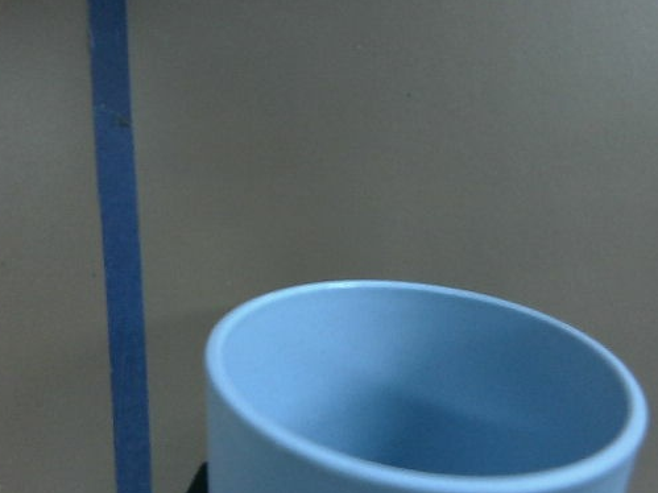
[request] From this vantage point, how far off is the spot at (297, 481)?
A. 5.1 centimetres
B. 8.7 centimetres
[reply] B
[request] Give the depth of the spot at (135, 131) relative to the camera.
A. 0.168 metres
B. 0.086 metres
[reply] A
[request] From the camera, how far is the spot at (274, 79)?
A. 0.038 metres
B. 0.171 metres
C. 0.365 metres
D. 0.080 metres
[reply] B
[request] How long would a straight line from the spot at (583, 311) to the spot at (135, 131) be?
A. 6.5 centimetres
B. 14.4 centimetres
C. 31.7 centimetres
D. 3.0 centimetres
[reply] B
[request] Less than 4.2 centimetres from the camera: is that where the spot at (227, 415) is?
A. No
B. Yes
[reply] A
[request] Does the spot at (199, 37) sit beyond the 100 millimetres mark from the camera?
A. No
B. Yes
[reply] B
